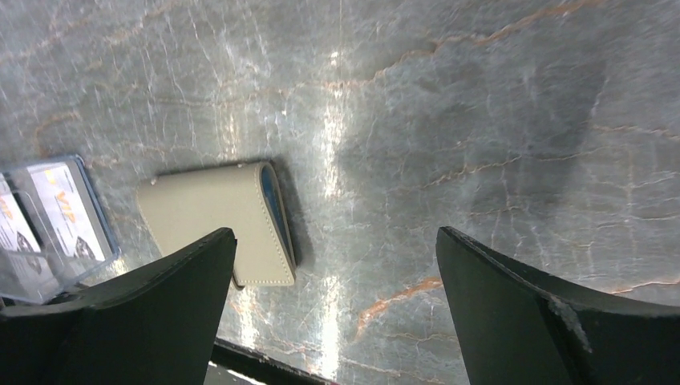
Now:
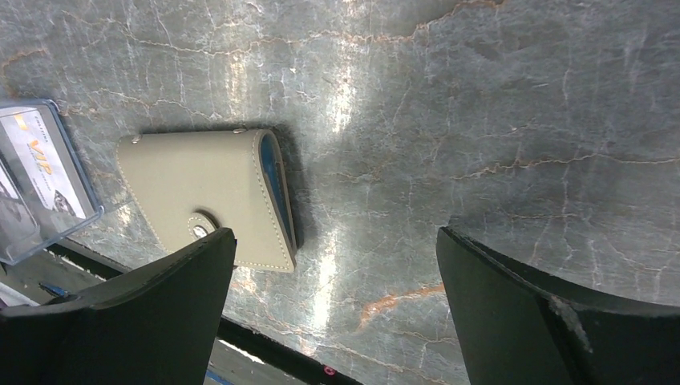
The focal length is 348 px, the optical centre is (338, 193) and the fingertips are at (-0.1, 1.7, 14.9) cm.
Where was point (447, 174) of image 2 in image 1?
[413, 184]
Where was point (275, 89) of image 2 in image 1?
[270, 129]
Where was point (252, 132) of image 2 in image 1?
[254, 165]
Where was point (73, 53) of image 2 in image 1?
[100, 114]
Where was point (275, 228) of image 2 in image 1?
[276, 244]
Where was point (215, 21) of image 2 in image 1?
[220, 80]
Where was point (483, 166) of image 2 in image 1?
[440, 175]
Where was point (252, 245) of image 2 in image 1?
[256, 262]
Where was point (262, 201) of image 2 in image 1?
[264, 222]
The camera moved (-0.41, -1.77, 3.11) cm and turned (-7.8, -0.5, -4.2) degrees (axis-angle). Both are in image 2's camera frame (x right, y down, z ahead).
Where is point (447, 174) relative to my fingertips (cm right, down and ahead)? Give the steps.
In image 1: (413, 184)
Lens distortion: small
With the camera's turn undone = (413, 184) rotated by (7.8, 0.5, 4.2) degrees = (419, 142)
Shift in y = 142 - 174 = -32 px
Pixels from centre = 142 - 193 = -51 px
Depth = (focal length * move down - pixels from centre * move ahead) / shift = (348 * (-1.77) - (-51) * 3.11) / (-32) = (-615.96 - (-158.61)) / (-32) = -457.35 / (-32) = 14.3 cm
Right of the camera = (x - centre x) * depth / focal length = (447 - 338) * 14.3 / 348 = 4.5 cm
Down from the camera = (y - centre y) * depth / focal length = (174 - 193) * 14.3 / 348 = -0.8 cm
From the fingertips = (right, down, depth) - fingertips = (4.5, -0.8, 14.3) - (-0.1, 1.7, 14.9) = (4.6, -2.5, -0.6) cm
Between the fingers? no
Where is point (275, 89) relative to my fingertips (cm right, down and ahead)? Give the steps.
In image 1: (270, 129)
Lens distortion: small
With the camera's turn undone = (270, 129) rotated by (7.8, 0.5, 4.2) degrees = (278, 74)
Shift in y = 74 - 89 = -15 px
Pixels from centre = 74 - 193 = -119 px
Depth = (focal length * move down - pixels from centre * move ahead) / shift = (348 * (-1.77) - (-119) * 3.11) / (-15) = (-615.96 - (-370.09)) / (-15) = -245.87 / (-15) = 16.4 cm
Right of the camera = (x - centre x) * depth / focal length = (275 - 338) * 16.4 / 348 = -3.0 cm
Down from the camera = (y - centre y) * depth / focal length = (89 - 193) * 16.4 / 348 = -4.9 cm
From the fingertips = (right, down, depth) - fingertips = (-3.0, -4.9, 16.4) - (-0.1, 1.7, 14.9) = (-2.9, -6.6, 1.5) cm
Between the fingers? no
